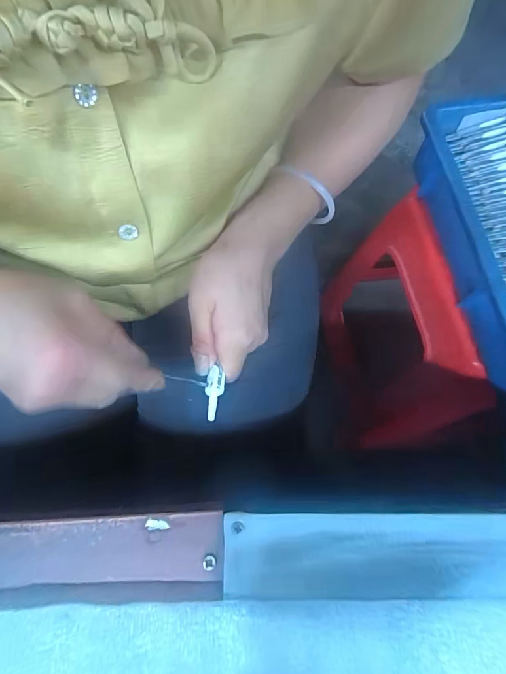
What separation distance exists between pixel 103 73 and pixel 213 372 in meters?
0.203

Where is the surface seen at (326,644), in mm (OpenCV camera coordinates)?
(32, 136, 168)

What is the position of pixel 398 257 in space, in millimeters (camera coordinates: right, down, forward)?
(191, -106, 503)

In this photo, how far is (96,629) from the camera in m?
0.166

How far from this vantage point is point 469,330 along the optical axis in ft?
1.348

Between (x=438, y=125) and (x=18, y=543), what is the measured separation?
1.672 feet

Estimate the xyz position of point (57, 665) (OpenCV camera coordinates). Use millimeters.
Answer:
(-88, 147, 164)

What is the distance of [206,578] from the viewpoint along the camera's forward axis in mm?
183

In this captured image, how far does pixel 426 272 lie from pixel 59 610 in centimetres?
46.0

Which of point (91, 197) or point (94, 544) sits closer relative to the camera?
point (94, 544)

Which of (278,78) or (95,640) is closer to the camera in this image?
(95,640)

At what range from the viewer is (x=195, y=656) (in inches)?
6.53

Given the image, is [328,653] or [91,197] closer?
[328,653]

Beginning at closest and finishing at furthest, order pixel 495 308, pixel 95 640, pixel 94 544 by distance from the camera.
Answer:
pixel 95 640 < pixel 94 544 < pixel 495 308

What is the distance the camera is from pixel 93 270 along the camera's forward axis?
26.1 cm

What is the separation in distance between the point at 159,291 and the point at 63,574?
0.675 ft

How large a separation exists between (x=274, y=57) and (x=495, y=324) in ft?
0.982

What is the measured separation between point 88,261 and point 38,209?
0.156 feet

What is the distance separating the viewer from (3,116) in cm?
17.9

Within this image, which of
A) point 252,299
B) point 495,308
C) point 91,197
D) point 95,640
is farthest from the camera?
point 495,308

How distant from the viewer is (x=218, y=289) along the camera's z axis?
275 millimetres

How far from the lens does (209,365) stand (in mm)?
298

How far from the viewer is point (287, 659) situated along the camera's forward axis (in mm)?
166
